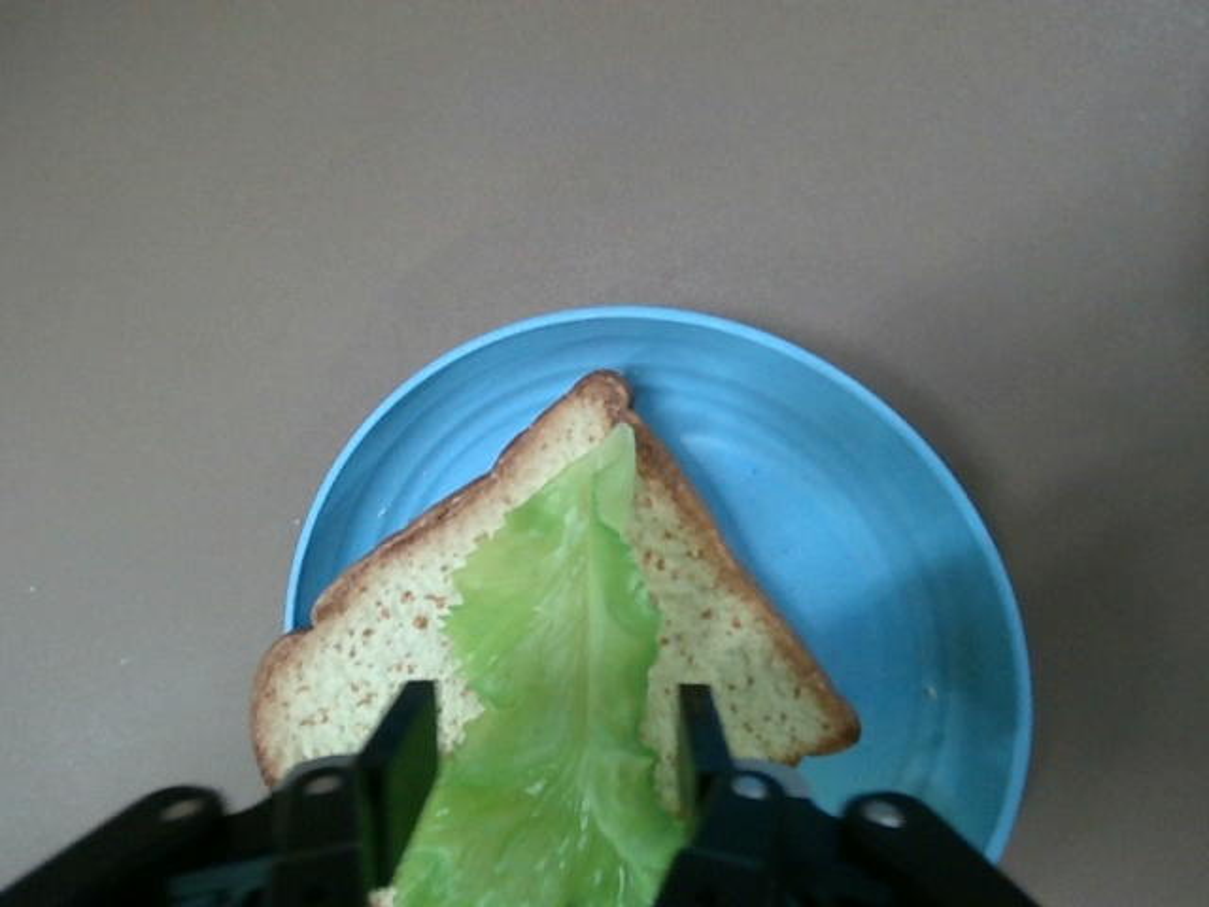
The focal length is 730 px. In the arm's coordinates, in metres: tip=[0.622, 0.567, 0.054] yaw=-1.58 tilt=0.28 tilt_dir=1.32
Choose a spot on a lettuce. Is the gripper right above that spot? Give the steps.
Lettuce: at (543, 813)
Going straight down, the gripper lands at: (581, 697)
Gap right in the image ≈ -0.008 m
Gap up in the image ≈ -0.027 m
Image right, in the arm's axes = (cos(yaw), sin(yaw)) = (cos(-1.58), sin(-1.58)) = (-0.009, -1.000)
Image up, in the arm's axes = (-sin(yaw), cos(yaw)) = (1.000, -0.009)
Move = gap right · image right + gap up · image up = -0.008 · (-0.009, -1.000) + (-0.027) · (1.000, -0.009) = (-0.027, 0.008) m
Goal = tip + move = (0.622, 0.567) + (-0.027, 0.008) = (0.595, 0.575) m
Distance to move = √((-0.027)² + 0.008²) = 0.028 m
Lined up (within 0.02 m)? 0.028 ≥ 0.02, so no
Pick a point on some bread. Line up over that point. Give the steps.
Bread: at (329, 679)
Going straight down, the gripper lands at: (581, 697)
Gap right in the image ≈ -0.070 m
Gap up in the image ≈ -0.001 m
Image right, in the arm's axes = (cos(yaw), sin(yaw)) = (cos(-1.58), sin(-1.58)) = (-0.009, -1.000)
Image up, in the arm's axes = (-sin(yaw), cos(yaw)) = (1.000, -0.009)
Move = gap right · image right + gap up · image up = -0.070 · (-0.009, -1.000) + (-0.001) · (1.000, -0.009) = (0.000, 0.070) m
Goal = tip + move = (0.622, 0.567) + (0.000, 0.070) = (0.622, 0.637) m
Distance to move = √(0.000² + 0.070²) = 0.070 m
Lined up before moving (within 0.02 m)? 0.070 ≥ 0.02, so no
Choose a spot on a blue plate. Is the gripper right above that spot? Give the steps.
Blue plate: at (828, 496)
Going straight down, the gripper lands at: (581, 697)
Gap right in the image ≈ 0.059 m
Gap up in the image ≈ 0.048 m
Image right, in the arm's axes = (cos(yaw), sin(yaw)) = (cos(-1.58), sin(-1.58)) = (-0.009, -1.000)
Image up, in the arm's axes = (-sin(yaw), cos(yaw)) = (1.000, -0.009)
Move = gap right · image right + gap up · image up = 0.059 · (-0.009, -1.000) + 0.048 · (1.000, -0.009) = (0.047, -0.059) m
Goal = tip + move = (0.622, 0.567) + (0.047, -0.059) = (0.669, 0.508) m
Distance to move = √(0.047² + (-0.059)²) = 0.075 m
Lined up (within 0.02 m)? 0.075 ≥ 0.02, so no
